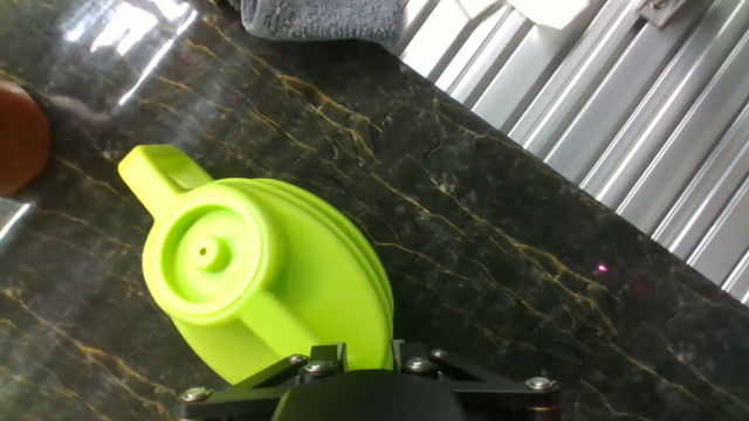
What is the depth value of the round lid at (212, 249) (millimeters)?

Depth: 301 millimeters.

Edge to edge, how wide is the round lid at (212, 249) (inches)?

3.1 inches, roughly.

